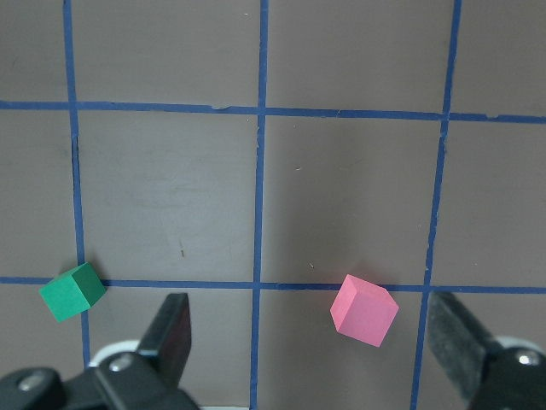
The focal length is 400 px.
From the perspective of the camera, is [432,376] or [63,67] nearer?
[63,67]

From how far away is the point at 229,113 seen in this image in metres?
0.51

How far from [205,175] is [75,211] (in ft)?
0.59

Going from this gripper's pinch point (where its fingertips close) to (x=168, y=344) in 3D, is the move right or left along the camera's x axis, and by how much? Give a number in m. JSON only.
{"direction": "left", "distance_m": 0.044}

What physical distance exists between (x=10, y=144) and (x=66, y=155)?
72mm

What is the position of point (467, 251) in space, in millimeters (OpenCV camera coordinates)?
(260, 66, 551)

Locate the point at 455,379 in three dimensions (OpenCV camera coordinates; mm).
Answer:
(53, 54, 121)

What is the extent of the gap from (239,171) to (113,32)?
228 mm

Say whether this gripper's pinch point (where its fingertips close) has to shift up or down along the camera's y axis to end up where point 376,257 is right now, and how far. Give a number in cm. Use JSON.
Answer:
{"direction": "down", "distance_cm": 3.5}

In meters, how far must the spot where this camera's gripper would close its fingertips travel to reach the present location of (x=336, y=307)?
0.39

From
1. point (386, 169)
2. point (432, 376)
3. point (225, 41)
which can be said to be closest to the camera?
point (225, 41)

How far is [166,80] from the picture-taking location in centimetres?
50.0

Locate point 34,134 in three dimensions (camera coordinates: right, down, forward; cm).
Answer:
(-31.3, -8.8, 50.7)

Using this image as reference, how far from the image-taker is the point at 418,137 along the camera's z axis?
1.709 feet

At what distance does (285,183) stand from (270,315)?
0.618 ft

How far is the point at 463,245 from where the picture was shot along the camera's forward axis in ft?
1.80

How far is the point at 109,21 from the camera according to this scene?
48.5 centimetres

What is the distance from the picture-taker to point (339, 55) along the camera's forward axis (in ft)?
1.64

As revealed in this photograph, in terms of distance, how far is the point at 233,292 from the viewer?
0.55 meters

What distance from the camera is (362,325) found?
1.611ft

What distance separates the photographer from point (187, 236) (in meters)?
0.54

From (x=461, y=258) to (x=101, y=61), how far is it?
539mm

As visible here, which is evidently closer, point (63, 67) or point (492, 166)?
point (63, 67)

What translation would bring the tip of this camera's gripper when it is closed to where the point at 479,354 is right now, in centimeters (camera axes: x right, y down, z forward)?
(4.3, 0.2, -5.1)

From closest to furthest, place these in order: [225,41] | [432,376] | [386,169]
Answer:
[225,41] < [386,169] < [432,376]

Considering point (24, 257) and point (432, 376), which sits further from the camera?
point (432, 376)

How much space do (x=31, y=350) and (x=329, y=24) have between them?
1.966 ft
